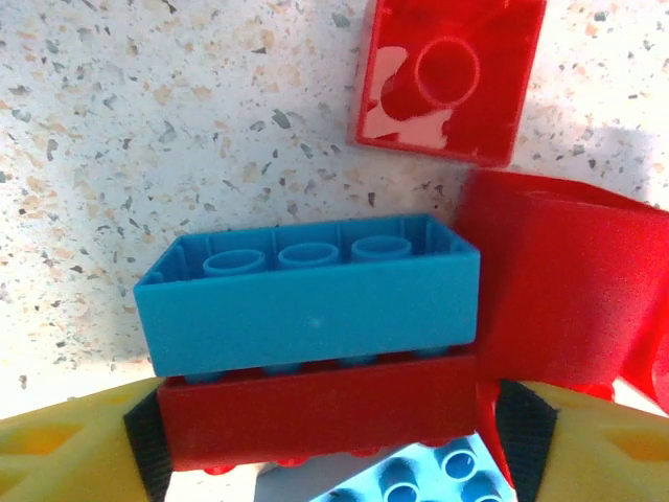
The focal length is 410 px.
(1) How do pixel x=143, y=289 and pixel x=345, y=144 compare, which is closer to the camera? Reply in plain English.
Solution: Comparing how far pixel x=143, y=289 and pixel x=345, y=144 are from the camera, the nearer is pixel x=143, y=289.
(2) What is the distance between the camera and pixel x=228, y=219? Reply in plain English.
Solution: Pixel x=228, y=219 appears at a camera distance of 102mm.
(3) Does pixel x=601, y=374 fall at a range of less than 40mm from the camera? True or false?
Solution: False
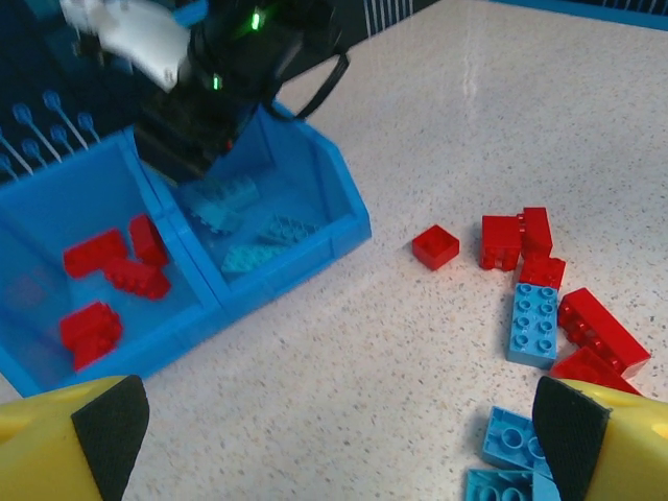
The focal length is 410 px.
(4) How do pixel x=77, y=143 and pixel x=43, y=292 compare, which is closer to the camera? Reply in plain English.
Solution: Comparing how far pixel x=77, y=143 and pixel x=43, y=292 are from the camera, the nearer is pixel x=43, y=292.
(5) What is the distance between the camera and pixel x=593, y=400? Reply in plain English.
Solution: Pixel x=593, y=400 appears at a camera distance of 75mm.
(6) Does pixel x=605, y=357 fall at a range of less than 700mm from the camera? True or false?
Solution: True
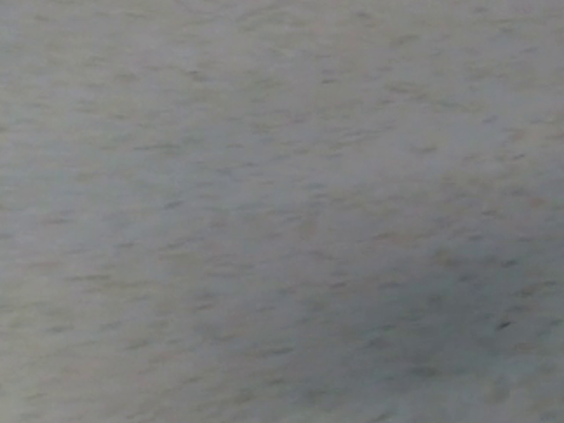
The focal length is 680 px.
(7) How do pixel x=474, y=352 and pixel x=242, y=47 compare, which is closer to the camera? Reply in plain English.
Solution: Comparing how far pixel x=474, y=352 and pixel x=242, y=47 are from the camera, the nearer is pixel x=474, y=352.
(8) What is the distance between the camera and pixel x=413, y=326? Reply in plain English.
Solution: Pixel x=413, y=326 appears at a camera distance of 252mm.
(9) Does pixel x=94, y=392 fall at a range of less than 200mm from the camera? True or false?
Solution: False
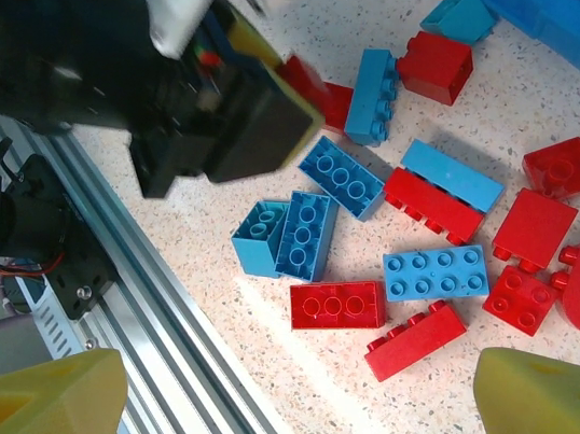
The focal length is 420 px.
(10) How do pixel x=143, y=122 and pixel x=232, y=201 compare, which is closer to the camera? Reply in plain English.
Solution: Comparing how far pixel x=143, y=122 and pixel x=232, y=201 are from the camera, the nearer is pixel x=143, y=122.
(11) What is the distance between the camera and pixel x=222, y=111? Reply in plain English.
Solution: Pixel x=222, y=111 appears at a camera distance of 179mm.
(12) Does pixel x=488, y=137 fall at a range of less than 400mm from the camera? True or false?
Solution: True
